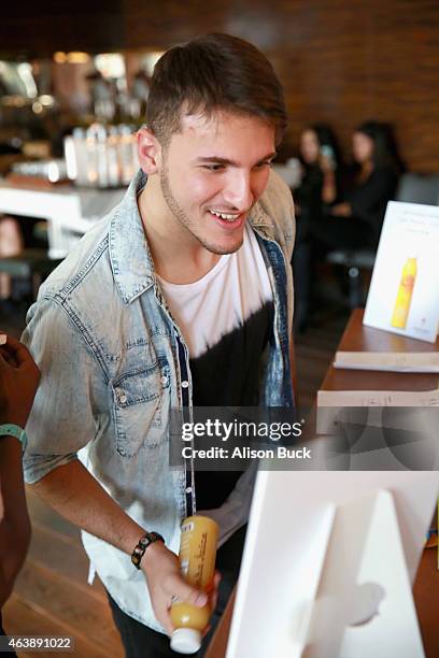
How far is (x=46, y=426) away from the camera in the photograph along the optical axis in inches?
43.9

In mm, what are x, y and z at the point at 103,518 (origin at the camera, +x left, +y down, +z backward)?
(188, 309, -1146)

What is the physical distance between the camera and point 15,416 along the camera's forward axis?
94 centimetres

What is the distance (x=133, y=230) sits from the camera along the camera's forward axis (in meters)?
1.19

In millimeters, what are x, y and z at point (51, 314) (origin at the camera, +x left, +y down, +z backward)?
(263, -23, -1100)

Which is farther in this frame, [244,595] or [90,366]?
[90,366]

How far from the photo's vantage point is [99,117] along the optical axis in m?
6.49

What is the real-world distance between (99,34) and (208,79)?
5850mm

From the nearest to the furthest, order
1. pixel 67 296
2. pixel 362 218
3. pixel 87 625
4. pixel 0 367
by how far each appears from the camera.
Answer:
pixel 0 367
pixel 67 296
pixel 87 625
pixel 362 218

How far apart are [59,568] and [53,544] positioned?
152 mm

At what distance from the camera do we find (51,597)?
224 centimetres

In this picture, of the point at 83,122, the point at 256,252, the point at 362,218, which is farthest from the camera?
the point at 83,122

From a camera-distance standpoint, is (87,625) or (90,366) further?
(87,625)

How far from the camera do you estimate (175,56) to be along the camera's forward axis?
1133 mm

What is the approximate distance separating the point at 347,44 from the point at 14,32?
343 cm

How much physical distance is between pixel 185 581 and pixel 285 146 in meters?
4.97

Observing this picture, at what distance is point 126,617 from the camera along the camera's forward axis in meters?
1.31

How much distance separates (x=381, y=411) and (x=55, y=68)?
651 centimetres

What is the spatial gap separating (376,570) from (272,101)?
71 cm

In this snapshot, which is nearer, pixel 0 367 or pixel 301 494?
pixel 301 494

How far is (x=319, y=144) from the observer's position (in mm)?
5031

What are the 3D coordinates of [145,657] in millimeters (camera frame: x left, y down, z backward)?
(137, 611, -1308)

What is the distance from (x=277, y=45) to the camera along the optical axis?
5.35 metres
